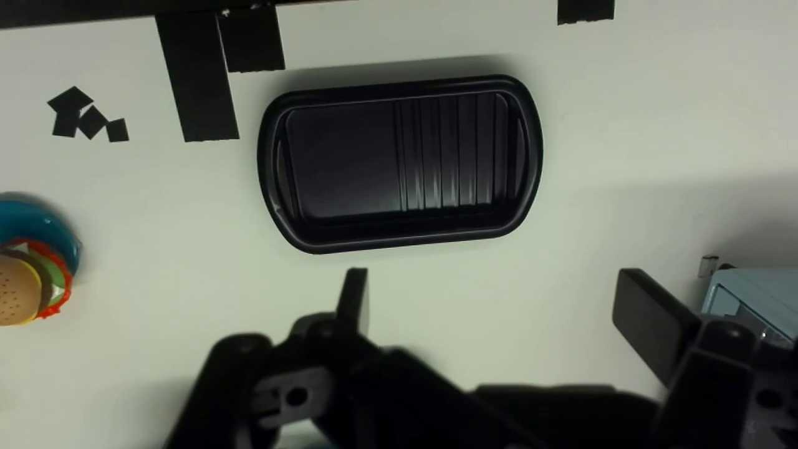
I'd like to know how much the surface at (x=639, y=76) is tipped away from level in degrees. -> 0°
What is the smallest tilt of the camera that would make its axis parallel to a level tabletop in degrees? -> 67°
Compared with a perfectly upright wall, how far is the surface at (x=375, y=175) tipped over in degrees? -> 89°
